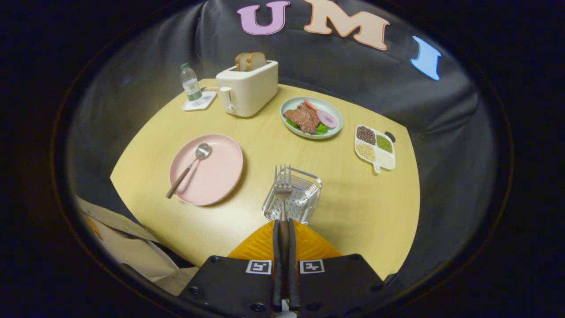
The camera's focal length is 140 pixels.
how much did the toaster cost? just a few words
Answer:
can't tell from the photo
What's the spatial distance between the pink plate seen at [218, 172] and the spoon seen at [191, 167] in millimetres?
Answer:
89
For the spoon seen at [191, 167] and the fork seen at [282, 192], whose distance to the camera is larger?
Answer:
spoon
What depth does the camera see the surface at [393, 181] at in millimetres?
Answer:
356
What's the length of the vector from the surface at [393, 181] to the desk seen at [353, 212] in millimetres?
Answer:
192
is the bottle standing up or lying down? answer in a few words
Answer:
standing upright
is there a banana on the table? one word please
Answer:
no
